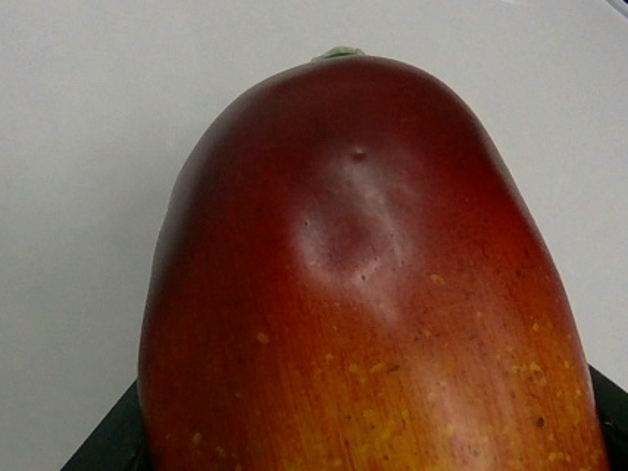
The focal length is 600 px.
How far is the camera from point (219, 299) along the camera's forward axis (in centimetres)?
6.8

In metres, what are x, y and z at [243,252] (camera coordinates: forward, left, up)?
(0.068, 0.008, -0.002)

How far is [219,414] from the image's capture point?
6.6cm

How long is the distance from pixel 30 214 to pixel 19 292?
0.023 m

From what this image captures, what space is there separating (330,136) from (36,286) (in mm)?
118

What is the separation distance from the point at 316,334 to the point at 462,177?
2.8 centimetres

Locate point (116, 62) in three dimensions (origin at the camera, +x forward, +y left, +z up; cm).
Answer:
(18.4, 6.2, 5.4)

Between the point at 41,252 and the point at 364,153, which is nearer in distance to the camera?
the point at 364,153

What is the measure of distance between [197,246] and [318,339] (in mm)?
20

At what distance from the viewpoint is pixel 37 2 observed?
0.643 feet

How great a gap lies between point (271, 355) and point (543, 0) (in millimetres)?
168

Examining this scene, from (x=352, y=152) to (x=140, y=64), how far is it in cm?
13.3

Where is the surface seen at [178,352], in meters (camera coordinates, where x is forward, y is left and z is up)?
(0.067, 0.015, -0.013)

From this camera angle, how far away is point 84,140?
17.4 cm

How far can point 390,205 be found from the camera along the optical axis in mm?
70

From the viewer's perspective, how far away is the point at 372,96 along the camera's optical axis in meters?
0.079

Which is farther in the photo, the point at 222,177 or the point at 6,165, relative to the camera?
the point at 6,165

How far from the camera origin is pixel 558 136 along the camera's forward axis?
0.168 metres

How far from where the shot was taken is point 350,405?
0.063 m

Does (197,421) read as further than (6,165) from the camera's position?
No

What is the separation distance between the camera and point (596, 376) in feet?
0.280
